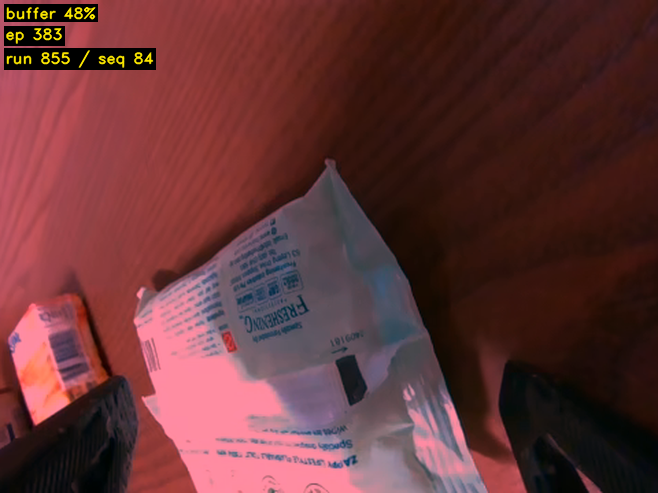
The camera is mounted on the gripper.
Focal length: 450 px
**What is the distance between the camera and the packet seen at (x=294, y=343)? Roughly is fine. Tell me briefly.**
Around 10 centimeters.

